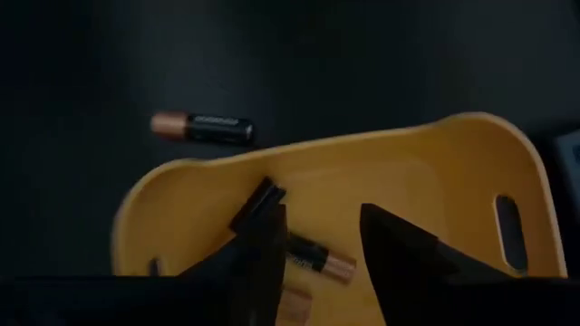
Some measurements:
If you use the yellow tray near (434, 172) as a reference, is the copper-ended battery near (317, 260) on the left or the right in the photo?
left
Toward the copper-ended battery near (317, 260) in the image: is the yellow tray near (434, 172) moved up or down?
down
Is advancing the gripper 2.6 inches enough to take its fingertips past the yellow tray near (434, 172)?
Yep.
